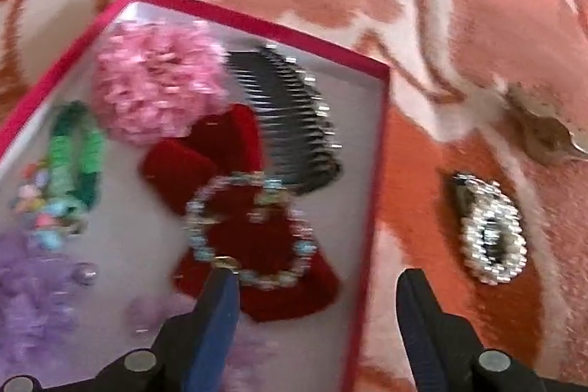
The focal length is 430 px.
Measure the straight-line distance from the red bow near x=198, y=166 to the red-rimmed box near x=253, y=26.
129 millimeters.

Measure the straight-line distance from the pink flower scrunchie near x=157, y=82 to the green scrunchie near x=77, y=152.
60 millimeters.

Is the breadth of the black comb smaller than 90 millimeters? Write 1 for yes and 0 for no.
1

The pink flower scrunchie near x=157, y=82 is how far from the camera?
230 millimeters.

